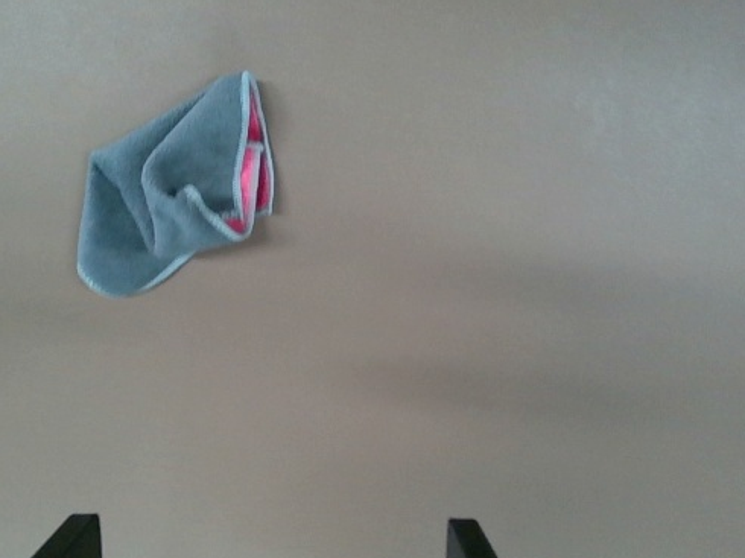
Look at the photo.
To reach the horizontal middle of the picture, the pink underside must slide right.
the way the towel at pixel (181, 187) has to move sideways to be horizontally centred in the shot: right.
